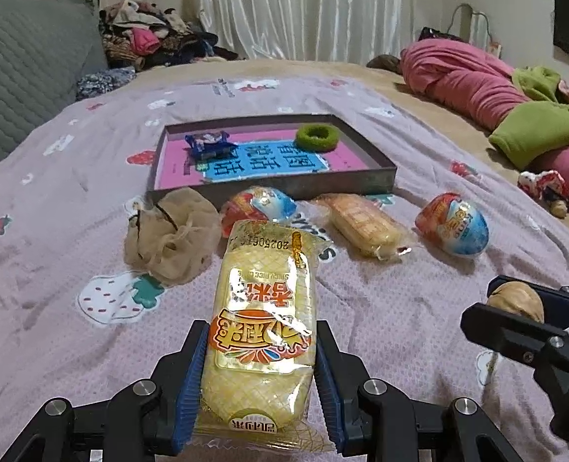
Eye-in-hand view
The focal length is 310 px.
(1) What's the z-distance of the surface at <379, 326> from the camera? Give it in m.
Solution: 0.204 m
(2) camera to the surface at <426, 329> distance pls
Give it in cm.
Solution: 19.9 cm
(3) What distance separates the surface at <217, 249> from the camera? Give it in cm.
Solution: 26.9 cm
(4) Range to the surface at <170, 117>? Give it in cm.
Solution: 57.6 cm
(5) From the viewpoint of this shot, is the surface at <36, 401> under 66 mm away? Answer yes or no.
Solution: no
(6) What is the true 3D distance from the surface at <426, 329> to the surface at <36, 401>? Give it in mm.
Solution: 281 mm
